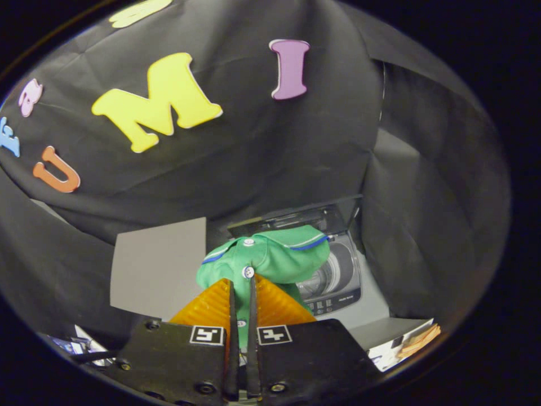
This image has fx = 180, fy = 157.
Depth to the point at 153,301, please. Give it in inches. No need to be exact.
13 in.
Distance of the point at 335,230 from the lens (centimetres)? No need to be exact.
58 cm.
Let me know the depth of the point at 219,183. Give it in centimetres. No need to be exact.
90 cm.
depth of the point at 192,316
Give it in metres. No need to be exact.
0.08 m.
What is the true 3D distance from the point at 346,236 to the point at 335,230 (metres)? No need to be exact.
0.06 m.
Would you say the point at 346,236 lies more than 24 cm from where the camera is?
Yes.
